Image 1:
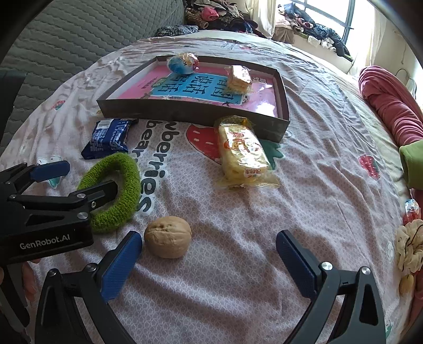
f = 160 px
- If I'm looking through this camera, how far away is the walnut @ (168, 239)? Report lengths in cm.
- 9.8 centimeters
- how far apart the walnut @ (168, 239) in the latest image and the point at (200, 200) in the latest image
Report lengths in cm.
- 4.9 centimeters
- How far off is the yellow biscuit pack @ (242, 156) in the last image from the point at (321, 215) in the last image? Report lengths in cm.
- 10.3 centimeters
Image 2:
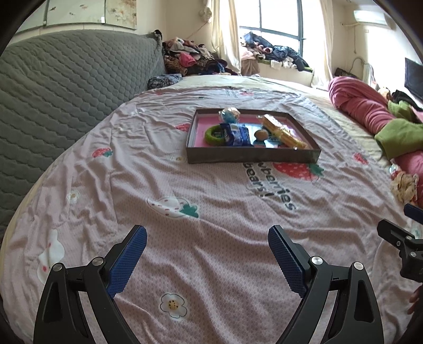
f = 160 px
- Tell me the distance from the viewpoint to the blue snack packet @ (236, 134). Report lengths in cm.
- 33.5 centimeters
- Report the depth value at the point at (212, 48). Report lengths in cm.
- 187.6 centimeters
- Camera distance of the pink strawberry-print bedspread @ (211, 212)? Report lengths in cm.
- 22.8 centimeters
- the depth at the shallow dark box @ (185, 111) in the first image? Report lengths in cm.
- 19.6 centimeters
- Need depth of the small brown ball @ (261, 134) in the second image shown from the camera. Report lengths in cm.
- 36.0 centimeters
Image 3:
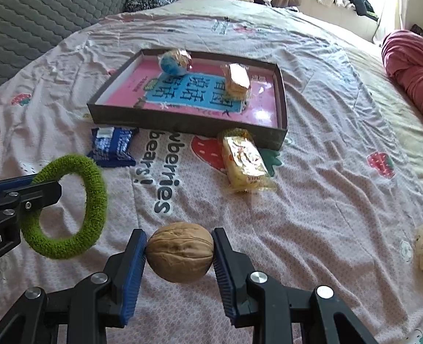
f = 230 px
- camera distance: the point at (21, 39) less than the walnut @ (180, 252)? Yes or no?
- No
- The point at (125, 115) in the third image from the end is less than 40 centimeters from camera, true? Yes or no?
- Yes
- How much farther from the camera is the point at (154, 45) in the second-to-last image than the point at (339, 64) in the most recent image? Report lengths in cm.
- 56.6 centimeters
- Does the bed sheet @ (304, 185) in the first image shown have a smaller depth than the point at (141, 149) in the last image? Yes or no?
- Yes
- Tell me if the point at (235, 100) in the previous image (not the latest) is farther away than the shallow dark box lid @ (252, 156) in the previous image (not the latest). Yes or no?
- Yes
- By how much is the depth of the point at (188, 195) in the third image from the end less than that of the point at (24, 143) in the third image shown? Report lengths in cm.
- 12.8 centimeters
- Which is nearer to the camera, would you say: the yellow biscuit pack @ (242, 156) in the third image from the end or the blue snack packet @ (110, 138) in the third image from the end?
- The yellow biscuit pack
